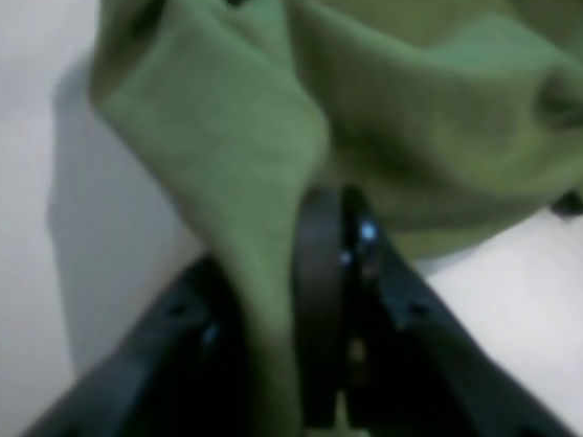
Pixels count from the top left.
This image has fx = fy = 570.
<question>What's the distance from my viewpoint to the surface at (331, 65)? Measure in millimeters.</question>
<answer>135 mm</answer>
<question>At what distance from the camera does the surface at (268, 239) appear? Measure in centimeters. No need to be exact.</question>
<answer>10 cm</answer>
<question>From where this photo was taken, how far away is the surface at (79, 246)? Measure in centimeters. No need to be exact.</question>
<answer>15 cm</answer>
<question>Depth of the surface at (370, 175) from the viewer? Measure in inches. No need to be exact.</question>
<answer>6 in</answer>
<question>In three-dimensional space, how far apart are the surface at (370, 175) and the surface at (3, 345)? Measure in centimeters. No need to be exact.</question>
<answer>10 cm</answer>
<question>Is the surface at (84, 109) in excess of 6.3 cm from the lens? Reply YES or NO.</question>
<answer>YES</answer>
